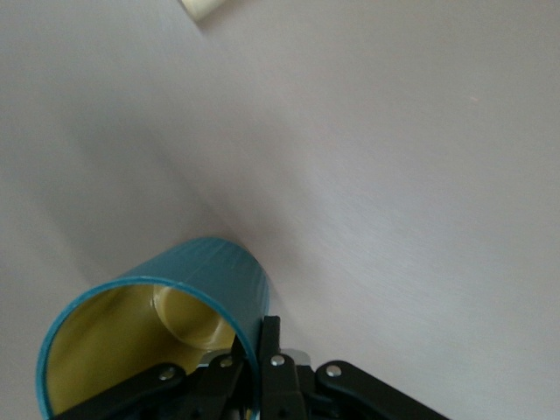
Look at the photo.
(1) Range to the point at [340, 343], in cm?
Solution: About 22.2 cm.
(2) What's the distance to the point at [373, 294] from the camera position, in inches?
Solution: About 8.6 in.
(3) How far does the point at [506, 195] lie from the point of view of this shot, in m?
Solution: About 0.214 m.
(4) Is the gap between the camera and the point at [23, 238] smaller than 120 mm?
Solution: Nope.
